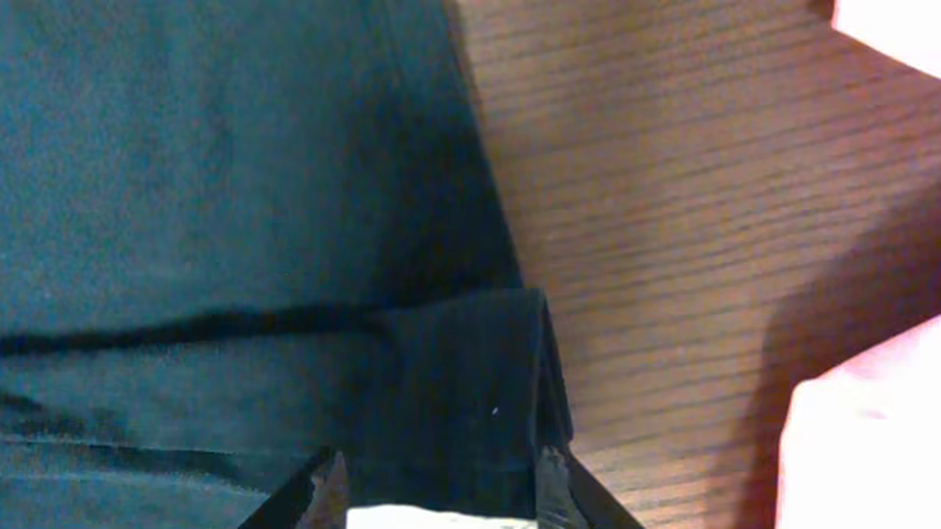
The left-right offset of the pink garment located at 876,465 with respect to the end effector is 87 mm to the right.
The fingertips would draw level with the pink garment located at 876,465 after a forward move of 10 mm.
